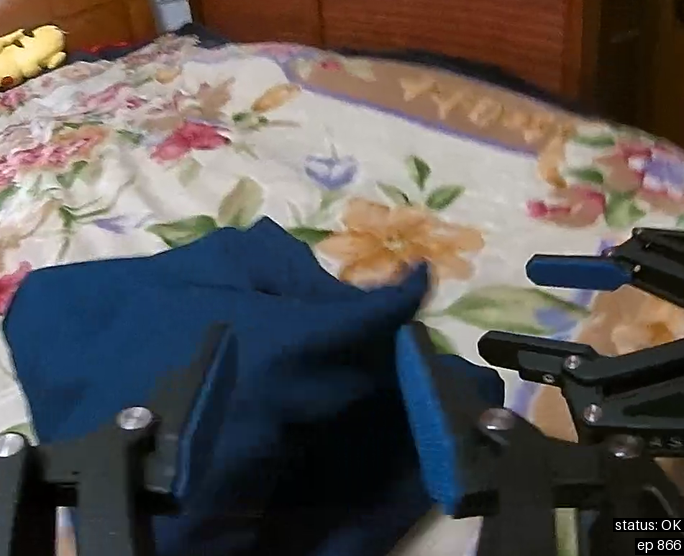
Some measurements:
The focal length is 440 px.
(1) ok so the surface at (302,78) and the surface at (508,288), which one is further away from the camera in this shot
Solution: the surface at (302,78)
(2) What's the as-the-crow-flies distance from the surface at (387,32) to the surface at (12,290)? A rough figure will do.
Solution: around 834 mm
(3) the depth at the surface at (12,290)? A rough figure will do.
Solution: around 390 mm
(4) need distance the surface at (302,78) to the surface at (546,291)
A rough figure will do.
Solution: around 557 mm
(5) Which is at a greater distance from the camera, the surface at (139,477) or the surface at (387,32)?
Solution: the surface at (387,32)
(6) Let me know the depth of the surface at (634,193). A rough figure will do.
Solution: around 387 mm
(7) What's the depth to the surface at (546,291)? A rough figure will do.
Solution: around 338 mm
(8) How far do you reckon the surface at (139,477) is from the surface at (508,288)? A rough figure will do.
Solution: around 331 mm
